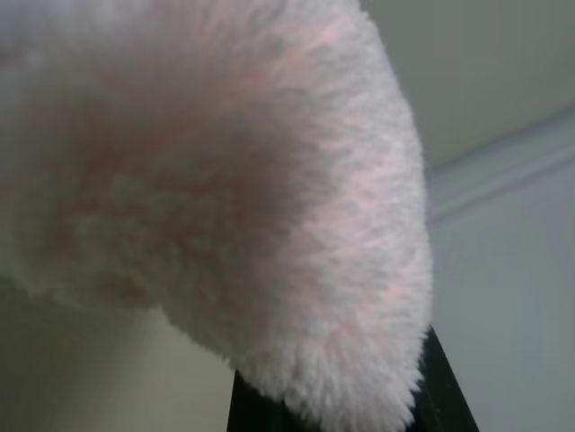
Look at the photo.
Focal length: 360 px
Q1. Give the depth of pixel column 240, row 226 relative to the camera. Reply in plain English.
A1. About 2.4 in.

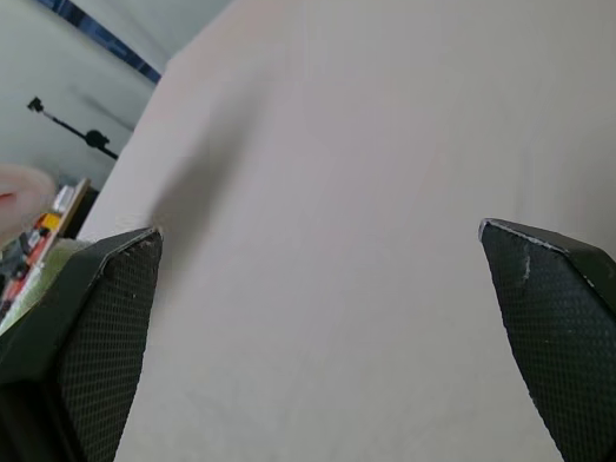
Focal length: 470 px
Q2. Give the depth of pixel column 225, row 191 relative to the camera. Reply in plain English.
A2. About 12.7 in.

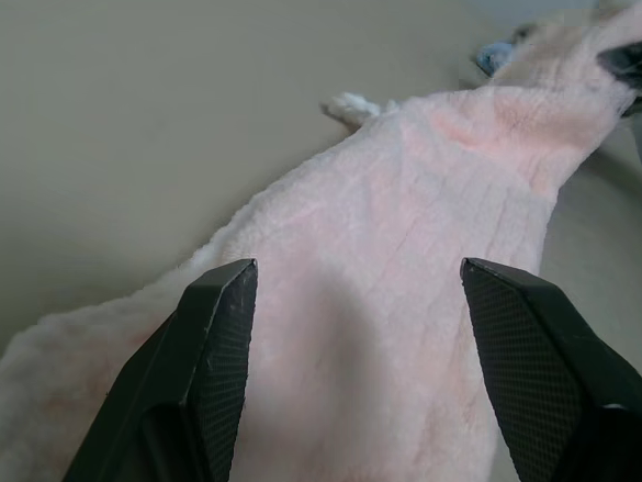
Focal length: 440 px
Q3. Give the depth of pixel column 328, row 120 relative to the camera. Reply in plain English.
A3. About 9.1 in.

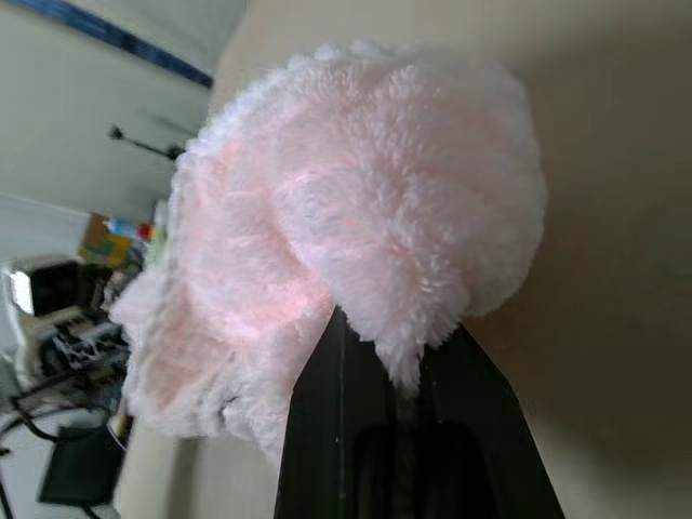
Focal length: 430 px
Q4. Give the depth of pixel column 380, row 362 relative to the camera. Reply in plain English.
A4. About 2.5 in.

